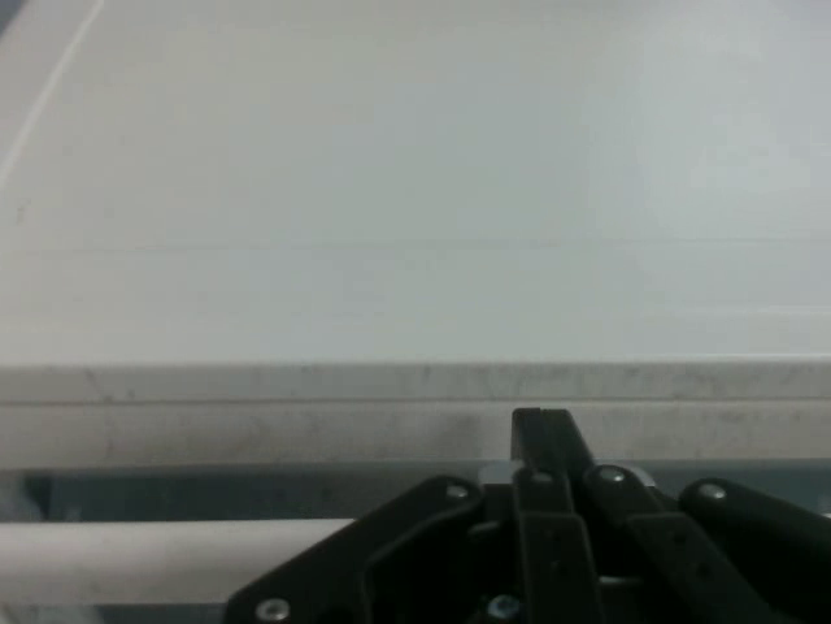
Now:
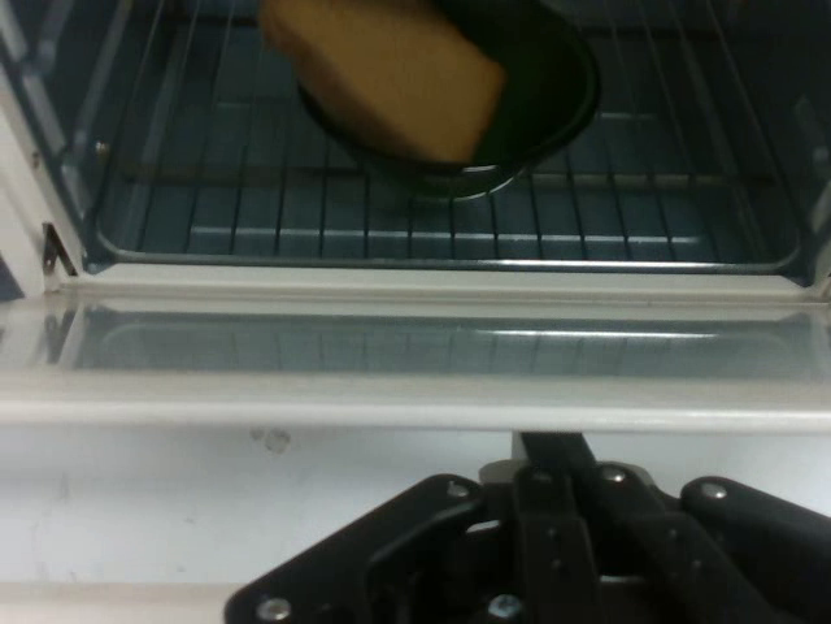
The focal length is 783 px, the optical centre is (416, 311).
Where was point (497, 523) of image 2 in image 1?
moved
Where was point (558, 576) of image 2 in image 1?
on the gripper
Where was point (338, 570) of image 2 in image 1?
on the gripper
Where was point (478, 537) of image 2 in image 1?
moved
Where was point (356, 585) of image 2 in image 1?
on the gripper
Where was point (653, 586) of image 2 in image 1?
on the gripper
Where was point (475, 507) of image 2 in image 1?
moved
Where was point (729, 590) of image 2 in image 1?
on the gripper
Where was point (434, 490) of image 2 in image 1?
on the gripper
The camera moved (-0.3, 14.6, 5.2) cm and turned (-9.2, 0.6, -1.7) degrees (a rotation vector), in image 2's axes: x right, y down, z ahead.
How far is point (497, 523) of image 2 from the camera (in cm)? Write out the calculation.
Same point in image 1: it moved, so can't triangulate
Depth ≈ 13.4 cm
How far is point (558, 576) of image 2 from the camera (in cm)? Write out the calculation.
Same point in image 1: it moves with the camera, so can't triangulate
Depth ≈ 10.4 cm
